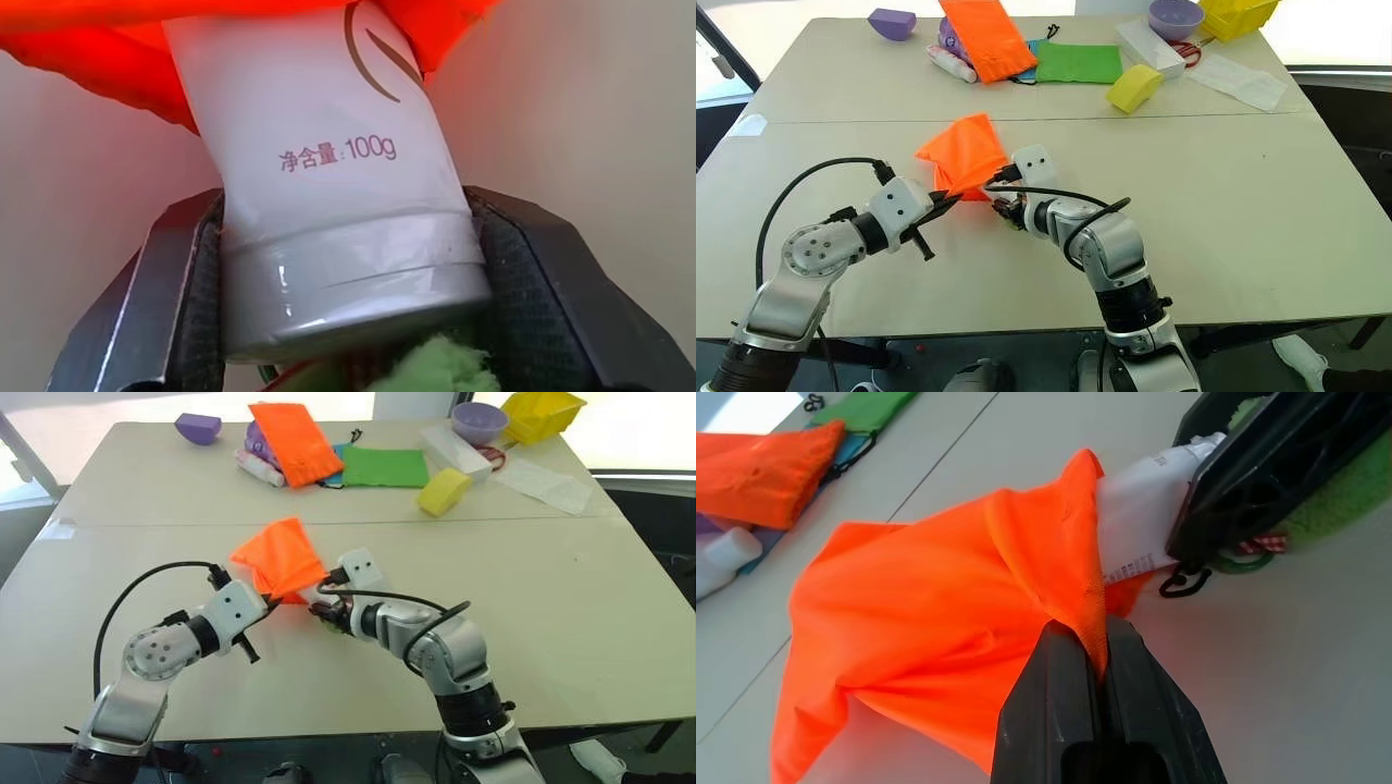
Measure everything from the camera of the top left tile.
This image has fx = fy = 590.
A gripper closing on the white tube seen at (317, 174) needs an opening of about 34 millimeters.
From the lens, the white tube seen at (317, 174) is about 81 millimeters away.
